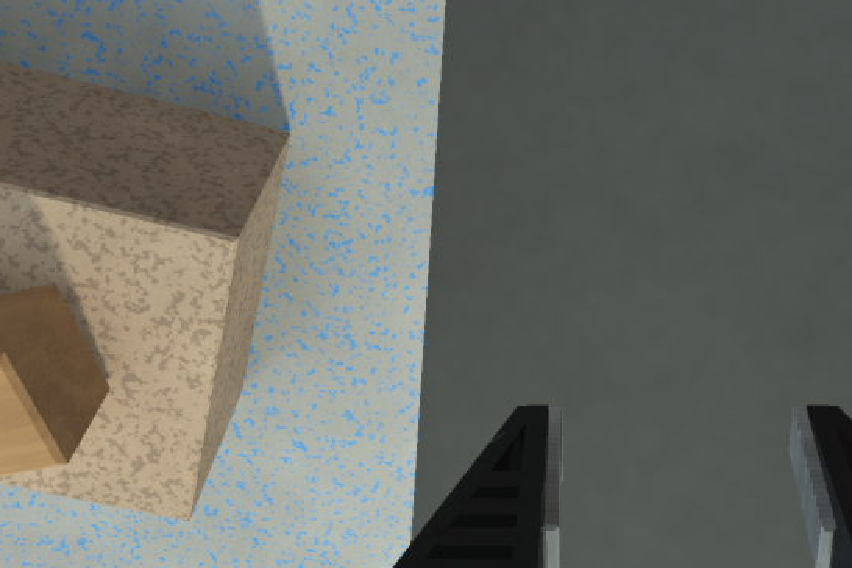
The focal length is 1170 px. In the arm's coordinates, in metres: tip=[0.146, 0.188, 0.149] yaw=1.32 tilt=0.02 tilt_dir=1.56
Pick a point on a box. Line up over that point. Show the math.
Box: at (114, 247)
Going straight down, the gripper lands at: (632, 83)
Gap right in the picture ≈ -0.113 m
Gap up in the picture ≈ -0.014 m
Picture right, in the arm's axes = (cos(yaw), sin(yaw)) = (cos(1.32), sin(1.32)) = (0.248, 0.969)
Picture up, in the arm's axes = (-sin(yaw), cos(yaw)) = (-0.969, 0.248)
Move = gap right × picture right + gap up × picture up = -0.113 × (0.248, 0.969) + (-0.014) × (-0.969, 0.248) = (-0.014, -0.113) m
New position = tip + move = (0.146, 0.188) + (-0.014, -0.113) = (0.132, 0.075) m
Length of the move = √((-0.014)² + (-0.113)²) = 0.114 m
Lined up before the move (within 0.02 m)? 0.114 ≥ 0.02, so no
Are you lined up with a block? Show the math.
Block: at (2, 387)
Going straight down, the gripper lands at: (632, 83)
Gap right in the picture ≈ -0.129 m
Gap up in the picture ≈ -0.030 m
Picture right, in the arm's axes = (cos(yaw), sin(yaw)) = (cos(1.32), sin(1.32)) = (0.248, 0.969)
Picture up, in the arm's axes = (-sin(yaw), cos(yaw)) = (-0.969, 0.248)
Move = gap right × picture right + gap up × picture up = -0.129 × (0.248, 0.969) + (-0.030) × (-0.969, 0.248) = (-0.003, -0.132) m
New position = tip + move = (0.146, 0.188) + (-0.003, -0.132) = (0.143, 0.056) m
Length of the move = √((-0.003)² + (-0.132)²) = 0.132 m
Lined up (within 0.02 m)? 0.132 ≥ 0.02, so no
